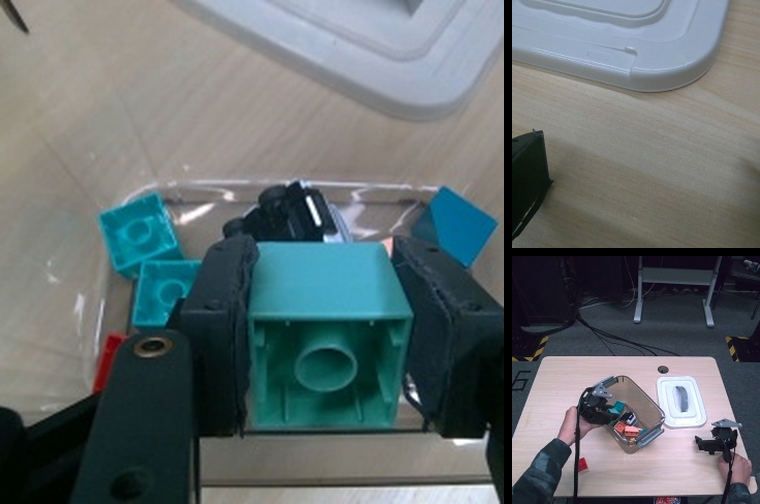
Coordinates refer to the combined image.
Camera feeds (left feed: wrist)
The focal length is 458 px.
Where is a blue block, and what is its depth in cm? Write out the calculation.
Pixel: (458, 225)
Edge pixels: (429, 210), (482, 247)
Apparent size = sqrt((482 - 429)^2 + (247 - 210)^2) = 65 px
Real size ≈ 3.0 cm
Depth = focal length * real size / apparent size = 458 * 3.0 / 65 = 21.1 cm
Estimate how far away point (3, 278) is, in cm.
24.0
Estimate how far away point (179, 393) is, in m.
0.060
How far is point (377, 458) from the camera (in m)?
0.209
